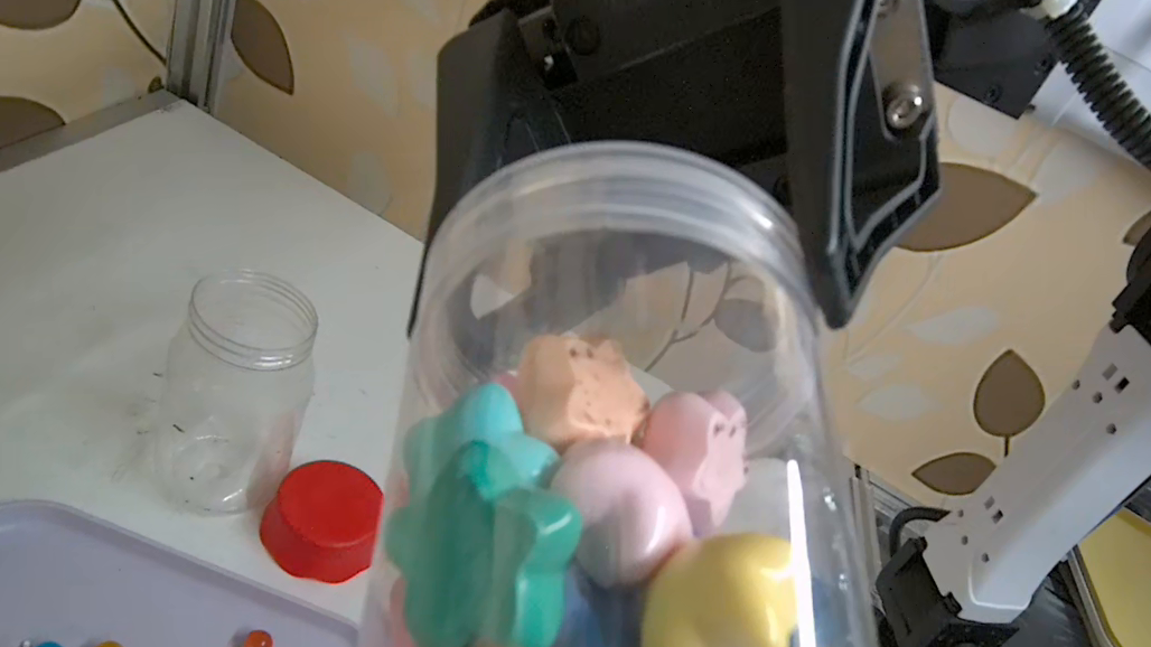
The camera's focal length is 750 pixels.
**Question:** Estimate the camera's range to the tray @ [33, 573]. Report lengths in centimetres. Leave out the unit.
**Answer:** 38.1

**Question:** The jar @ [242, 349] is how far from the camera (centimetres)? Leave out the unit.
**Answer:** 38.4

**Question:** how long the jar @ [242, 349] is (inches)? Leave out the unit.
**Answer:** 5.4

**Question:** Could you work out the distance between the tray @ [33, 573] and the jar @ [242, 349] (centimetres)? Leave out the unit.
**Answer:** 15.0

